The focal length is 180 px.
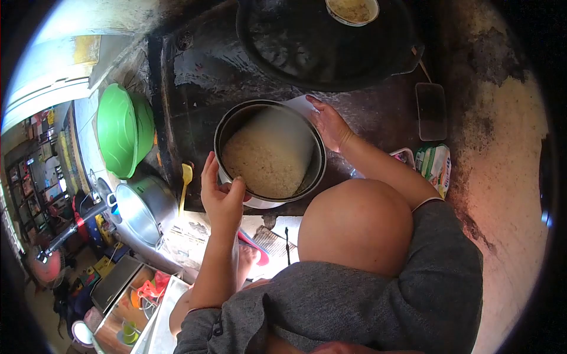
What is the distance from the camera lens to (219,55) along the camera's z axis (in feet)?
1.653

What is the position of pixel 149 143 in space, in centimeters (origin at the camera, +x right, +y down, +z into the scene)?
(-49.9, -14.7, 57.6)

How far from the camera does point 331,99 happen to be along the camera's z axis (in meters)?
0.477

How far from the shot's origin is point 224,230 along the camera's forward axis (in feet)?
0.869

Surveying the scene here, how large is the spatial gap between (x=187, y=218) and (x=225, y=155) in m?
0.454

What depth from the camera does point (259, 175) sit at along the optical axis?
43.1cm

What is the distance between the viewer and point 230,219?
26.5 cm

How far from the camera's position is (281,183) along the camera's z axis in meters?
0.445

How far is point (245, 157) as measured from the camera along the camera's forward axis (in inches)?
17.13

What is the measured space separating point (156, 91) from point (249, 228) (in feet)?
2.217

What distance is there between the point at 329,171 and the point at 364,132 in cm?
16.8

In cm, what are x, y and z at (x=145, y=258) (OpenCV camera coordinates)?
(-115.4, 68.8, 118.9)

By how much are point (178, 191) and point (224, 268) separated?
0.563m

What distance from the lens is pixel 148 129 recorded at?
528 millimetres

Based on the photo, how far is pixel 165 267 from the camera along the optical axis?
1102 mm

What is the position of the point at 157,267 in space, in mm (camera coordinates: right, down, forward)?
(-998, 731, 1162)

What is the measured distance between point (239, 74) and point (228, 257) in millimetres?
532

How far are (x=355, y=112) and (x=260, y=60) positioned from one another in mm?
309
